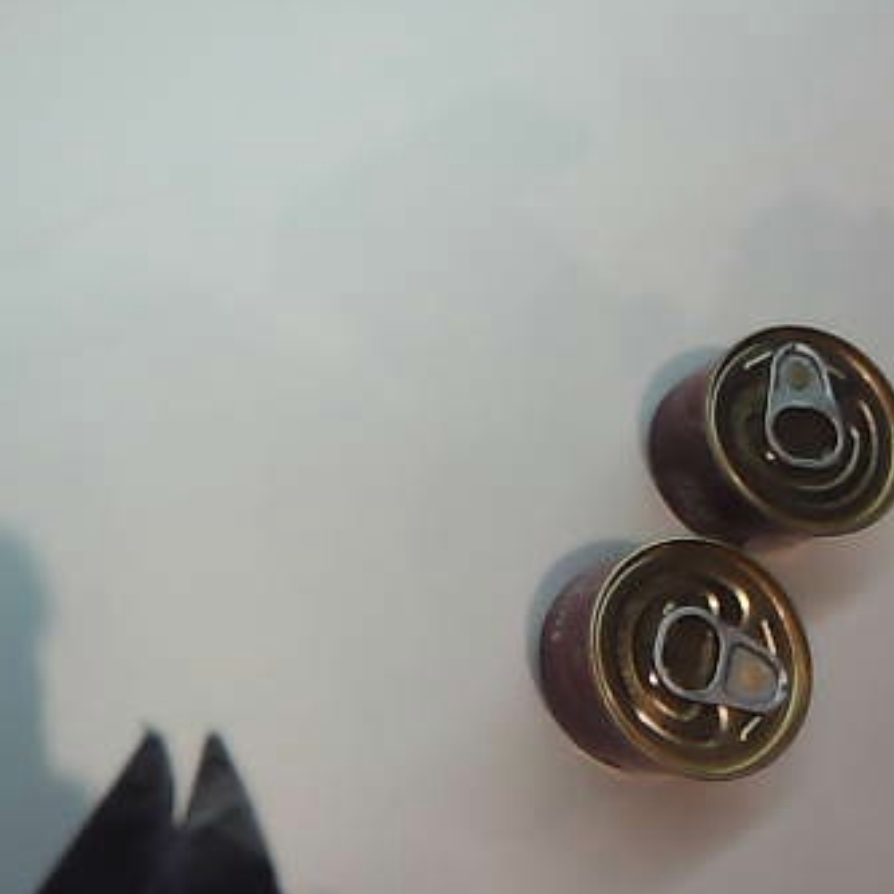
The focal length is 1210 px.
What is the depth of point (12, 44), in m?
0.35
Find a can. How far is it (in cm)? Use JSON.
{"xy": [672, 648], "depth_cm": 28.2}
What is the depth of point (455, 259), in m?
0.35
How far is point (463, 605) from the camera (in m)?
0.31
